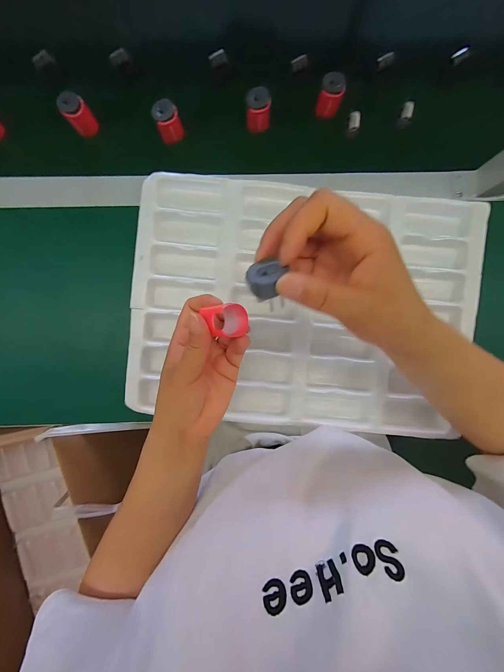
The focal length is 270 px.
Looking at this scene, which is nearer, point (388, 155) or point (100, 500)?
point (100, 500)

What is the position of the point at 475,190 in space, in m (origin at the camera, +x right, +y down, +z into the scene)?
(0.310, -0.202, 0.378)

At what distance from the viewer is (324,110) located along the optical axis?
1.239 feet

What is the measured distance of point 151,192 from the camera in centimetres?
35.8

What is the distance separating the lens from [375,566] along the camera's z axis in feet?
0.546

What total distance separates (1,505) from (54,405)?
0.212 m

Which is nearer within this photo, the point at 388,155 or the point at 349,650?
the point at 349,650

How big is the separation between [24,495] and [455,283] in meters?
0.878

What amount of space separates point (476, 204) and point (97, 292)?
74.7 cm

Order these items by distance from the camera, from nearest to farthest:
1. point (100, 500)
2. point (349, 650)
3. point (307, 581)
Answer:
point (349, 650) < point (307, 581) < point (100, 500)

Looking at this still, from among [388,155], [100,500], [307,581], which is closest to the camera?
[307,581]

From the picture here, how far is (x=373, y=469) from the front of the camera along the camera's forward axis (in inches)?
9.71

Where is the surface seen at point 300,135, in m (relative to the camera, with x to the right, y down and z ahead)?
(0.084, -0.349, 0.478)

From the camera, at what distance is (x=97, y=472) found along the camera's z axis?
1.203 feet

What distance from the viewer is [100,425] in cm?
39.4

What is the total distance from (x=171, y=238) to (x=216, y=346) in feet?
0.584

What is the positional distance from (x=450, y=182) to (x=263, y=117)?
27.7 centimetres

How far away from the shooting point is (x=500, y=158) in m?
0.343

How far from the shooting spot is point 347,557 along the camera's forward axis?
16.7 centimetres

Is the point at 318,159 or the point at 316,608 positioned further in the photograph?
the point at 318,159

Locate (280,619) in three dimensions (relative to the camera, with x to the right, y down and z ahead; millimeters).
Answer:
(16, 158, 146)

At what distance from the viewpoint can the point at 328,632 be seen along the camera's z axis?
14.3 centimetres

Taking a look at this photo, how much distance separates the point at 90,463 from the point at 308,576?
0.324 metres
